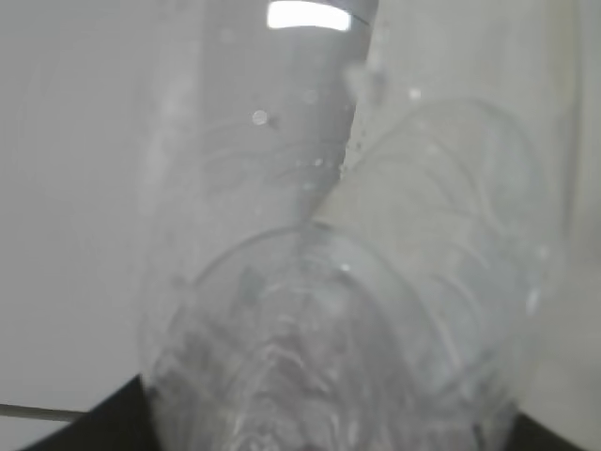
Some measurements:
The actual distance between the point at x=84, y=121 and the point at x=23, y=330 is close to 5.7 inches.
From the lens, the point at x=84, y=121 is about 12.7 inches away.
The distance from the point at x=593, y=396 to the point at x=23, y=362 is 12.8 inches.
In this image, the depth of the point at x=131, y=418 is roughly 2.8 inches.
